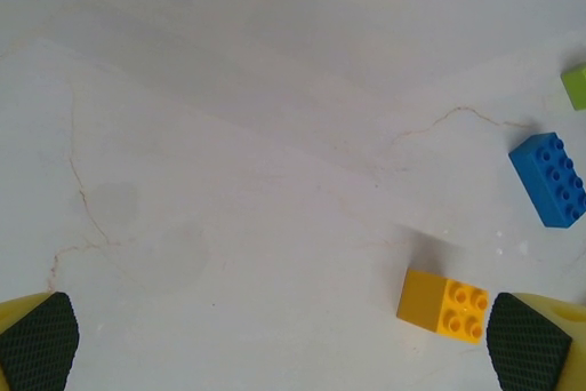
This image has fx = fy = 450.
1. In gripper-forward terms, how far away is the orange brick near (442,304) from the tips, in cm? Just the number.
12.1
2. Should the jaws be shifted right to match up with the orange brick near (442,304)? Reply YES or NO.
YES
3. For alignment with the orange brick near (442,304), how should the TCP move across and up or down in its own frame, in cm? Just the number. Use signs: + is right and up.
9.3, -11.7
